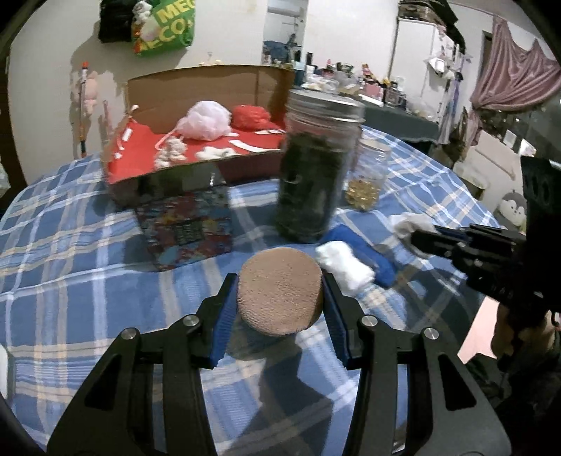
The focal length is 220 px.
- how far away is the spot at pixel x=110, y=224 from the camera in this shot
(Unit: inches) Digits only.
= 7.2
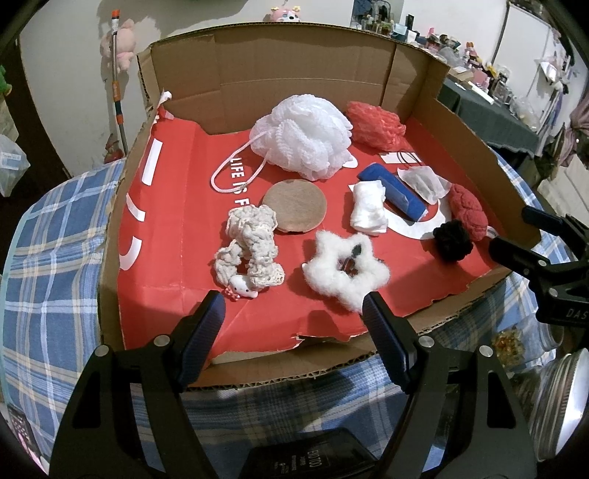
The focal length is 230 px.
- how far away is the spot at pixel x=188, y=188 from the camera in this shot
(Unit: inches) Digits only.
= 7.3
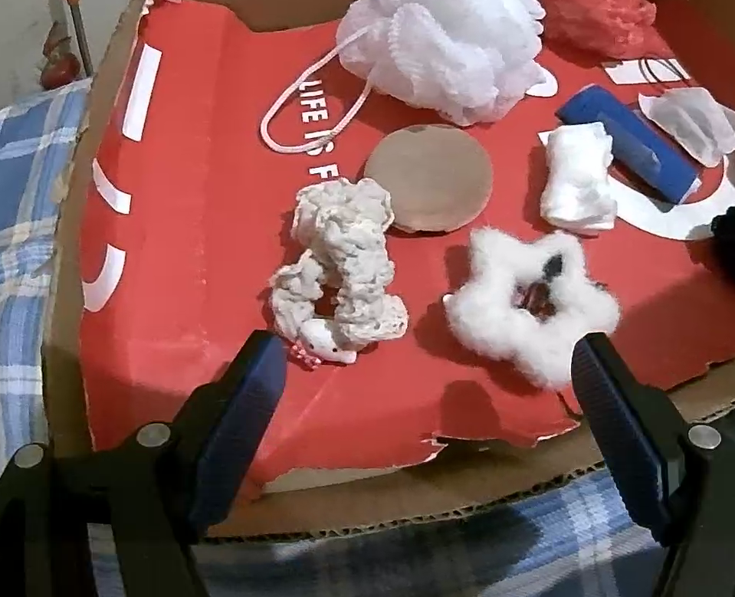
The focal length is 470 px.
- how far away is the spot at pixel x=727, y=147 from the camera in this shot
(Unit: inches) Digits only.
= 7.4
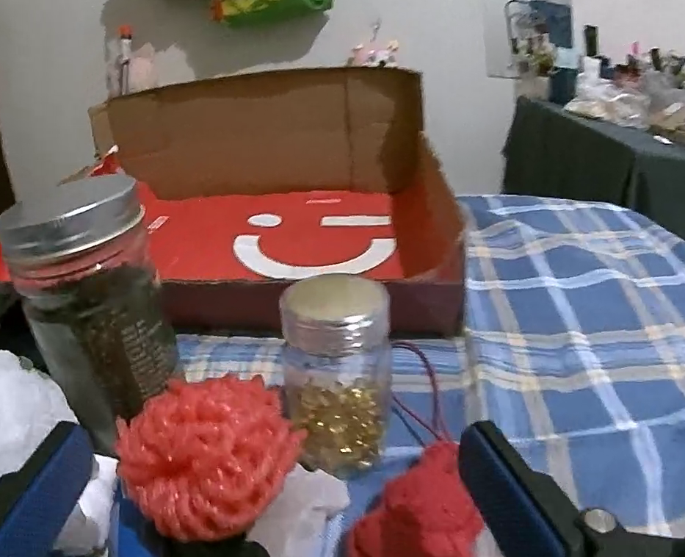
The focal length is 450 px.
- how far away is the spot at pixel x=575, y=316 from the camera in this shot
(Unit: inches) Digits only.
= 11.0
